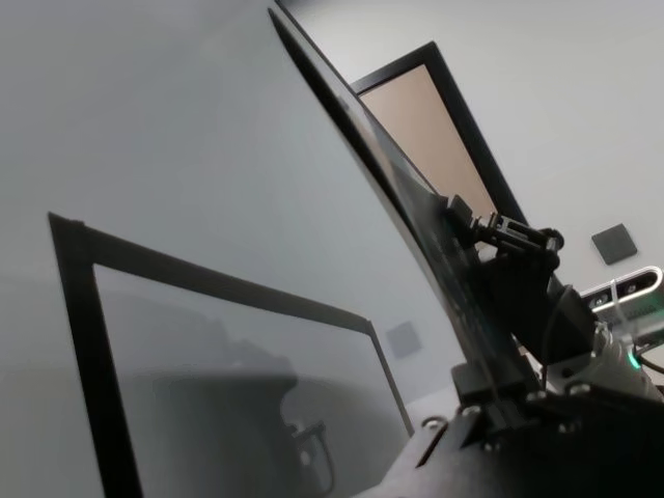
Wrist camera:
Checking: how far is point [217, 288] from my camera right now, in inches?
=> 11.8 inches
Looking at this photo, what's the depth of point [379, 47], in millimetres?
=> 1841 millimetres
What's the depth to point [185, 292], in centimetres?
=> 27.3 centimetres
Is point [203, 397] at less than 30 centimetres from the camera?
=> yes
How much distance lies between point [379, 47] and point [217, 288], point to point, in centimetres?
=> 167.9 centimetres
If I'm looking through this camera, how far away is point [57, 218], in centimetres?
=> 22.2 centimetres
